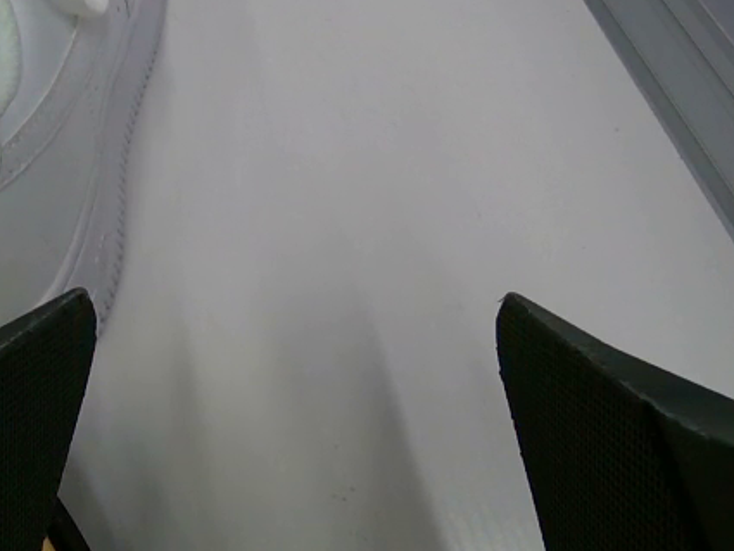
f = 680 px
**between the spot at pixel (204, 9) and the spot at pixel (75, 192) which is further from camera**
The spot at pixel (204, 9)

**I need to know which of the spot at pixel (59, 161) and the spot at pixel (513, 251) is farther from the camera.**
The spot at pixel (513, 251)

**Which of the spot at pixel (404, 156) and the spot at pixel (539, 11) is at the front, depth-wise?**
The spot at pixel (404, 156)

**The spot at pixel (140, 16) — depth?**
About 9.8 in

